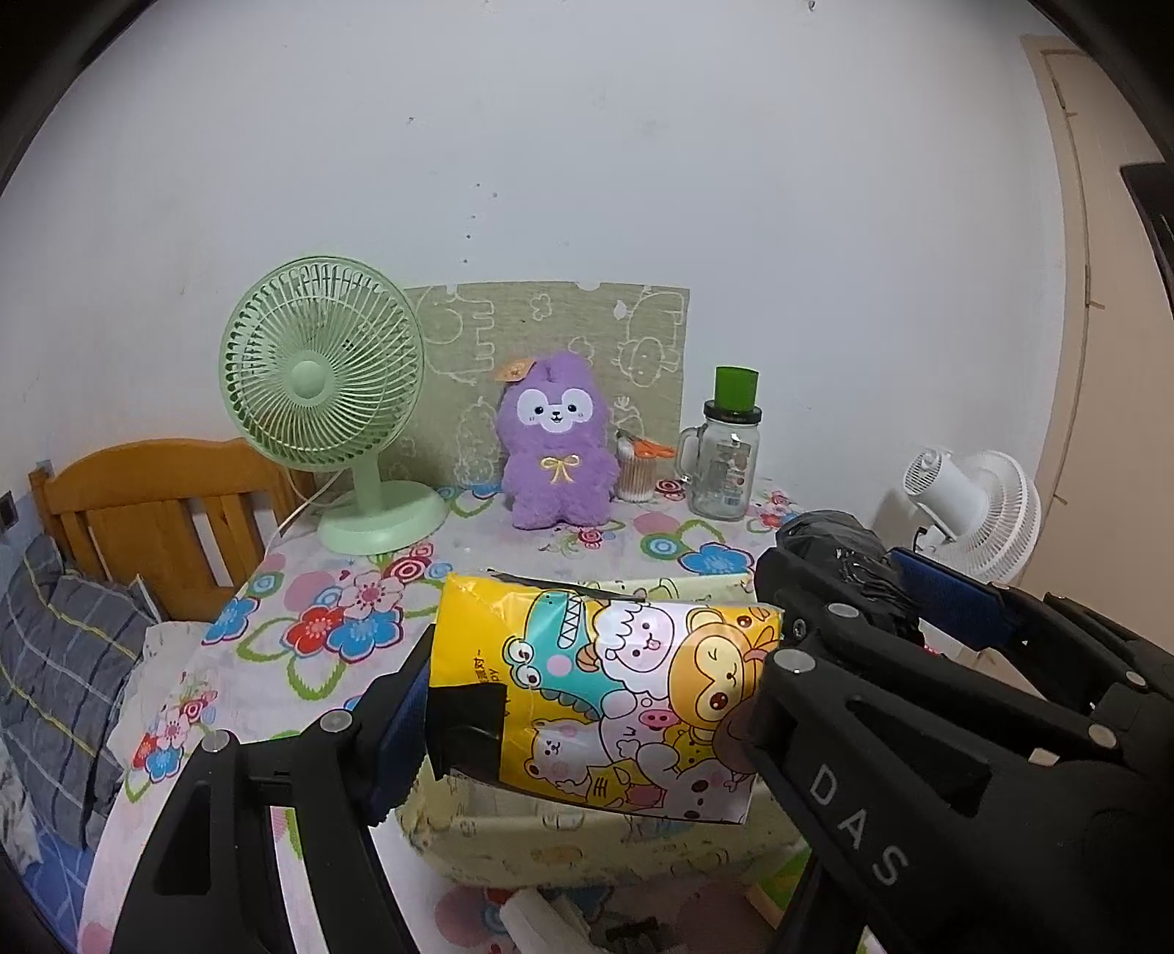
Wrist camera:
**Taking max over x of the image's centre point and the green desk fan, which would be picked, the centre or the object? Return JSON.**
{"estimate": "the centre"}

**After the green cap at x=735, y=389 and the purple plush rabbit trade places, the purple plush rabbit ends up on which side of where it started in the image, right or left? Return JSON.**
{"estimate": "right"}

**To check whether a tray fits between them, you run a ruler from the green cap at x=735, y=389 toward the green desk fan. Which way in the picture does it point, left or right? Return JSON.**
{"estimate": "left"}

**Of the cotton-swab jar and the green desk fan, is the cotton-swab jar the one that isn't nearer the camera? Return JSON.**
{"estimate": "yes"}

**Rebuilding this photo as paper cutout layers, should the cotton-swab jar be placed in front of the yellow cartoon-printed soft pack? Return JSON.**
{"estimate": "no"}

**Suppose a depth sensor read the purple plush rabbit as exactly as far away as the green desk fan, and the reading for the green desk fan was accurate. Was the reading for the purple plush rabbit too low or too high? Return JSON.**
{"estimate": "too low"}

